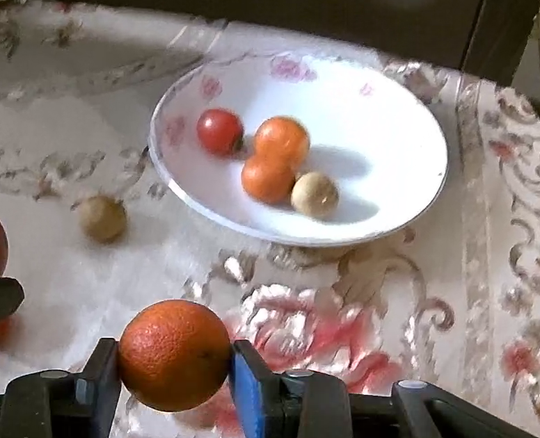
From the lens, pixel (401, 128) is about 340 mm away.
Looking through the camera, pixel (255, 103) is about 365 mm away.
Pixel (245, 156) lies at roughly 333 mm from the camera.
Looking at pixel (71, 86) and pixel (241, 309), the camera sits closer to pixel (241, 309).
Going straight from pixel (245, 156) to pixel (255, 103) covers 53 mm.
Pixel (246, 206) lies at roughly 300 mm from the camera.
